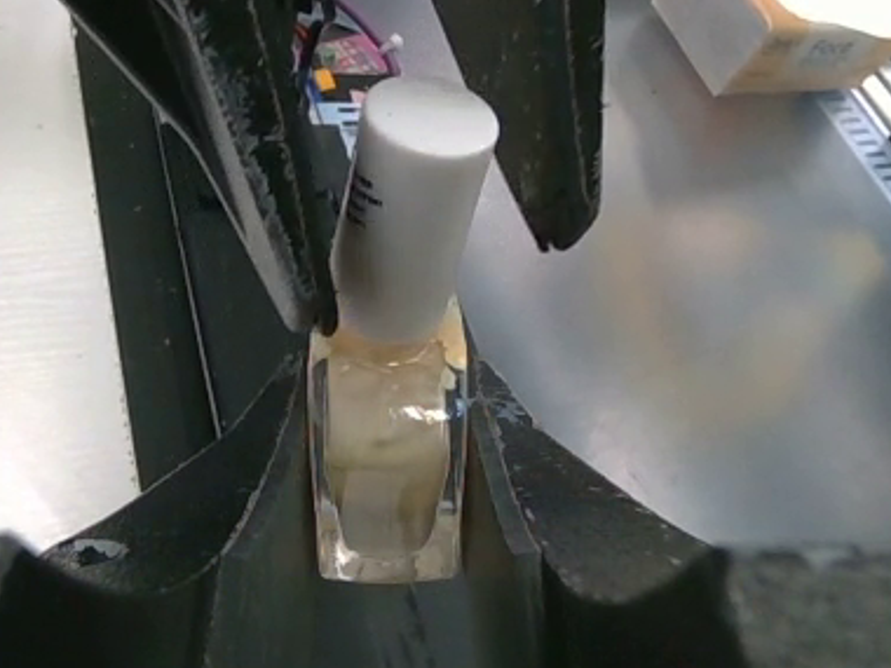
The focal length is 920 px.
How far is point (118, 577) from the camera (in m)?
0.07
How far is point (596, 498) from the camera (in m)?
0.09
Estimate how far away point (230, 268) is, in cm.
44.7
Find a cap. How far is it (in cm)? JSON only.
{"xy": [425, 141], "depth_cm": 10.2}
